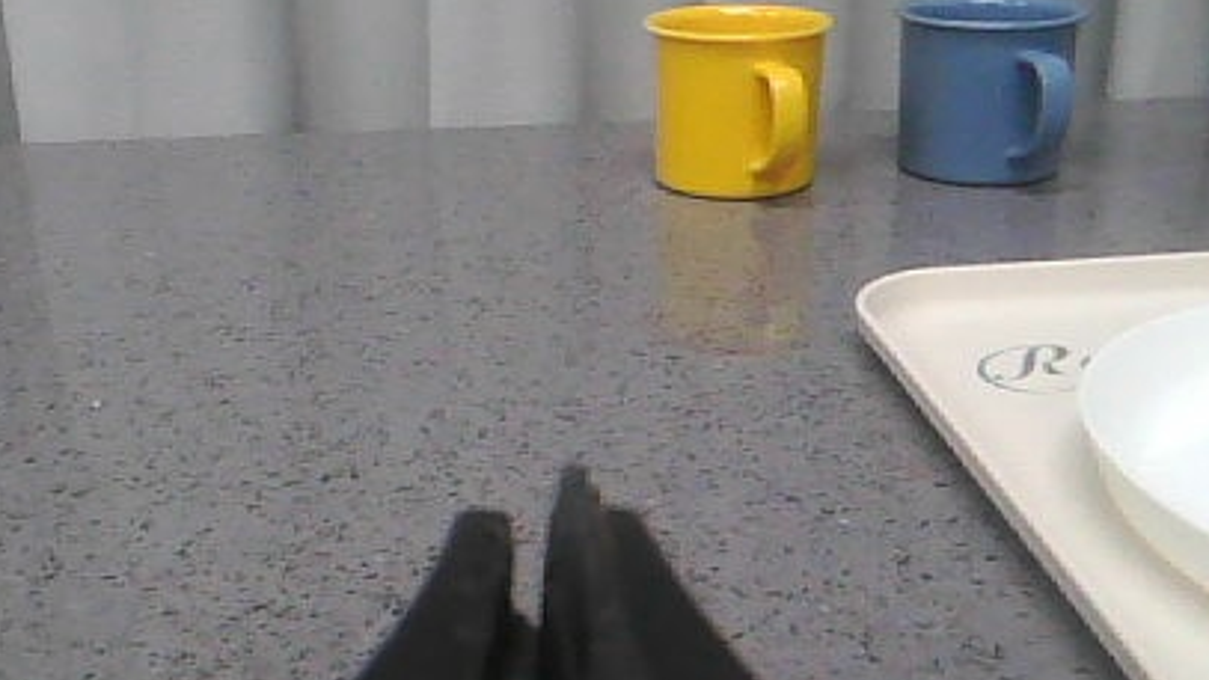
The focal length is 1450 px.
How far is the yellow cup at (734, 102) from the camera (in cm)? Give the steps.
True size ~ 6.7 cm
Opposite edges: (657, 102), (818, 102)
Size in pixels = 818 - 657 = 161 px
Distance = focal length * true size / size in pixels = 1450 * 6.7 / 161 = 60.3 cm
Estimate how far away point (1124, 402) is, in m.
0.373
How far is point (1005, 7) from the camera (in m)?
0.633
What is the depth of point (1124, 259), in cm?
46.6
